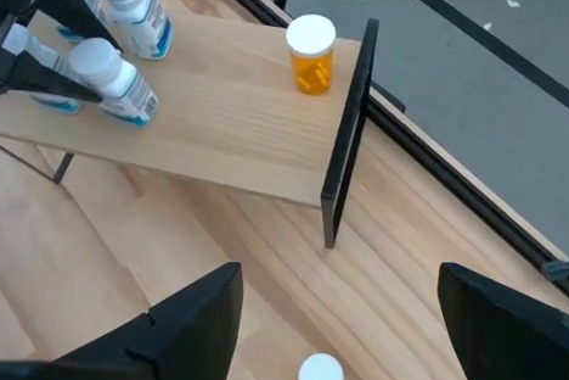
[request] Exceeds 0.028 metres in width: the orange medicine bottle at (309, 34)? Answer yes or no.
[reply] yes
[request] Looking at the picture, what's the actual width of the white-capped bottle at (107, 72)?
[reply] It measures about 4.0 centimetres.
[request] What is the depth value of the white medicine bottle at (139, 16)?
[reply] Its depth is about 38.0 centimetres.
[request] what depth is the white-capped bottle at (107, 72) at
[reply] 33.8 centimetres from the camera.
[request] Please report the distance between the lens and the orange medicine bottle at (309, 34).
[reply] Depth: 35.3 centimetres.
